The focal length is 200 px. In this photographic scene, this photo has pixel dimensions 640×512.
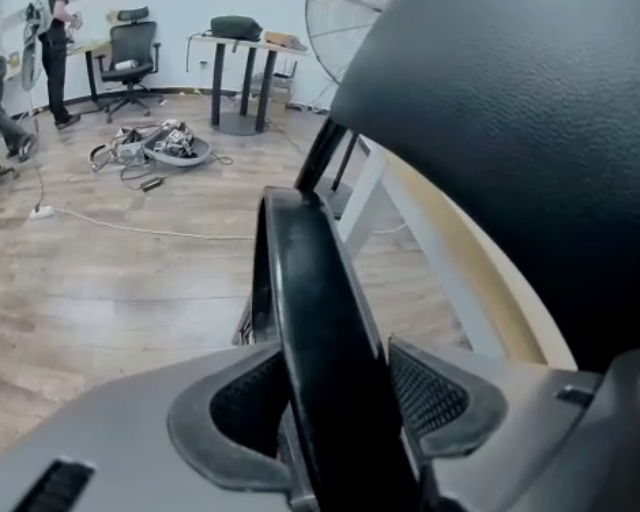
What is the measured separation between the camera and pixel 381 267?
1116mm

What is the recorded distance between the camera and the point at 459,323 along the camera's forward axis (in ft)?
3.331

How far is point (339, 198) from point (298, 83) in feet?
6.406

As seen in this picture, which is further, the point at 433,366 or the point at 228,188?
the point at 228,188

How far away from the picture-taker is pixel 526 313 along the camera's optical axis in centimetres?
9.9

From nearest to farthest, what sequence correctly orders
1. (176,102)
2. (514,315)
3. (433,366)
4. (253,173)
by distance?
(433,366)
(514,315)
(253,173)
(176,102)

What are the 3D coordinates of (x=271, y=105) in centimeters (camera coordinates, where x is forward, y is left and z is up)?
(196.4, 57.3, 167.4)

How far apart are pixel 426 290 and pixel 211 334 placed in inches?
43.40

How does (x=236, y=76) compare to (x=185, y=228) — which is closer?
(x=185, y=228)

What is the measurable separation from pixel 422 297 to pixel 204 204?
4.315 feet

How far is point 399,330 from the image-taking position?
3.008 feet

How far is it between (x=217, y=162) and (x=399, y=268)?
4.554 ft

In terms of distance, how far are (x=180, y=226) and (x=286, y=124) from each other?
1.614m

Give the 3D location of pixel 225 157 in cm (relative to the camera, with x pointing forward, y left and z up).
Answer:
(133.5, 69.3, 70.1)

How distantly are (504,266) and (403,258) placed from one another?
114.8cm

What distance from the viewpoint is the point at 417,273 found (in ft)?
3.816

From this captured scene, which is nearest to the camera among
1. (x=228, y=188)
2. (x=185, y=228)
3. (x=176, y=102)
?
(x=185, y=228)

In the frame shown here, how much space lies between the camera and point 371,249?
1.175 metres

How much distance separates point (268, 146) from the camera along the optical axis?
1560 mm

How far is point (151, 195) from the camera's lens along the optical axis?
98.5 centimetres

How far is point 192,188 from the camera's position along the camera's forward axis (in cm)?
109.0

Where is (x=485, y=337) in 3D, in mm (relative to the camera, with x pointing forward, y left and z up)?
(139, -140, -72)

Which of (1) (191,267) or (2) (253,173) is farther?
(2) (253,173)
